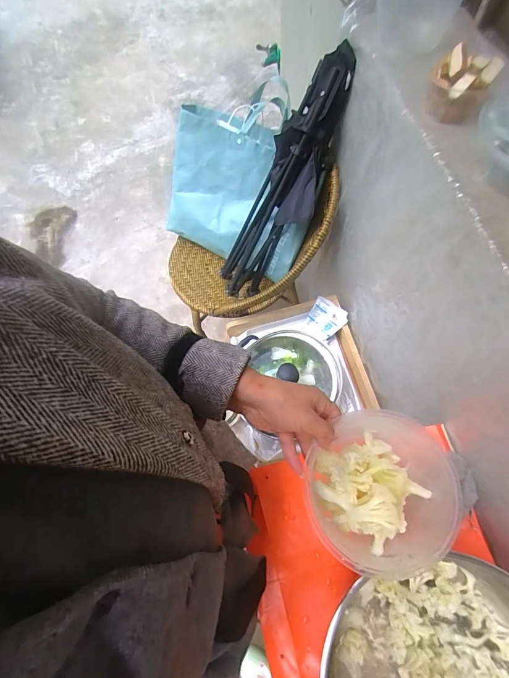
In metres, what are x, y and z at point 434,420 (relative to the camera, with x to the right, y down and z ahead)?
(0.350, 0.158, 0.674)

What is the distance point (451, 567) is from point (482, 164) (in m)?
0.579

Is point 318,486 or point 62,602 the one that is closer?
point 62,602

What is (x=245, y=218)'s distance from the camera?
3.627 feet

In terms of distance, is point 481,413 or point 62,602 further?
point 481,413

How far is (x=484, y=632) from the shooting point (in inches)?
18.23

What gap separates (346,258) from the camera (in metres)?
0.919

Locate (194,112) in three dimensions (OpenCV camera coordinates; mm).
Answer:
(-174, -661, 1010)

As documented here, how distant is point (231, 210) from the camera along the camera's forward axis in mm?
1127

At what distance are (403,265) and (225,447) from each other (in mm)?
480

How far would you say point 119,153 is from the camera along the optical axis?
2191mm

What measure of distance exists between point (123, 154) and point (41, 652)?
2.547 metres

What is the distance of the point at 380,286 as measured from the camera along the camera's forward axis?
788 mm

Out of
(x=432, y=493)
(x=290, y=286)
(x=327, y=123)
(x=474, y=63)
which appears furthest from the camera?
(x=290, y=286)

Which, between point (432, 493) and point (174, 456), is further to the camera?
point (432, 493)

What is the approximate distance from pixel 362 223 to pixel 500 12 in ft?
1.333

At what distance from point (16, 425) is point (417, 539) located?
16.86 inches

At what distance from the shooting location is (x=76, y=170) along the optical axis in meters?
2.190

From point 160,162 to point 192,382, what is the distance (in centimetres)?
214.8

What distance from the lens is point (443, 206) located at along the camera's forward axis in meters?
0.535

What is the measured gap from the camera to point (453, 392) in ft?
1.955

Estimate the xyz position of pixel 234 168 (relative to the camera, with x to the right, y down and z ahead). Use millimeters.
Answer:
(-63, -534, 1087)

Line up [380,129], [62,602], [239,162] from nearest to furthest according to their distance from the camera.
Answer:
[62,602] < [380,129] < [239,162]
